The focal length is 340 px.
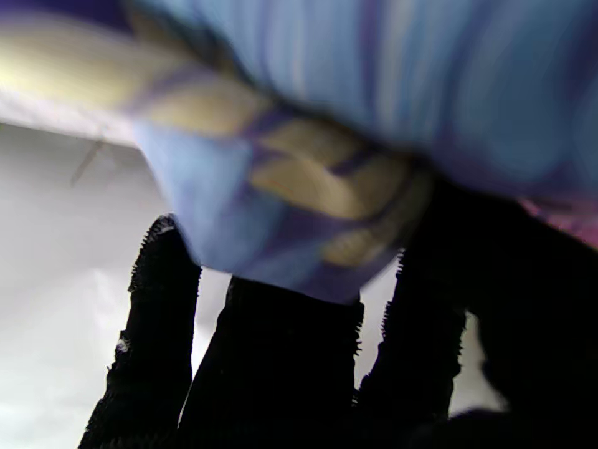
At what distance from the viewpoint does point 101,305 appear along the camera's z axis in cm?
52.2

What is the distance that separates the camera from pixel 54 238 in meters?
0.49

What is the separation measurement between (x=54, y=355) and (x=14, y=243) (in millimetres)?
179

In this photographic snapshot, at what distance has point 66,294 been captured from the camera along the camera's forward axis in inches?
19.43

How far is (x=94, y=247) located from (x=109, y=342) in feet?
0.53

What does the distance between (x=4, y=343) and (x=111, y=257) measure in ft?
0.58

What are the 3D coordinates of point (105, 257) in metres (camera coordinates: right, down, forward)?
(-0.306, 0.052, 0.524)

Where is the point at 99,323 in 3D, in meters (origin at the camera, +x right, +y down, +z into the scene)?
(-0.318, 0.157, 0.526)

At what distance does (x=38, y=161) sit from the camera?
0.49m

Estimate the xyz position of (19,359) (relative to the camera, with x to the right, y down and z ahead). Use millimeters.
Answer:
(-404, 195, 468)

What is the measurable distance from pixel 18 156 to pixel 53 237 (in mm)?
130

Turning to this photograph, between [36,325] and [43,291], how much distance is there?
0.05 metres

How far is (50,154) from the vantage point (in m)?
0.50

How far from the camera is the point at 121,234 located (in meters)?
0.54

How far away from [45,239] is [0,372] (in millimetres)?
195

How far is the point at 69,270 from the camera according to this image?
49.6 cm

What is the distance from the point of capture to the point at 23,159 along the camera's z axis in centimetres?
48.6

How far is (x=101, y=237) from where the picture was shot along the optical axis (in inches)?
20.61
